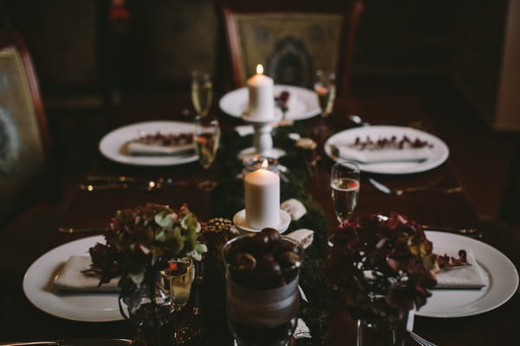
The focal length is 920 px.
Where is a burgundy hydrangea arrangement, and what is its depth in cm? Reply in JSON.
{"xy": [146, 242], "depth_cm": 137.4}
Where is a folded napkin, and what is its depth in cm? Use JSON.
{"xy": [380, 154], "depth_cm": 202.8}
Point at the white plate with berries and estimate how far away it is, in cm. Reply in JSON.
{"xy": [388, 149], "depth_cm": 207.2}
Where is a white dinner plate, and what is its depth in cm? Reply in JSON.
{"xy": [387, 133], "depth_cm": 219.3}
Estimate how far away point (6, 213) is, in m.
2.227
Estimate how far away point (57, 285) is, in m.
1.578
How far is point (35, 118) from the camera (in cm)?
231.6
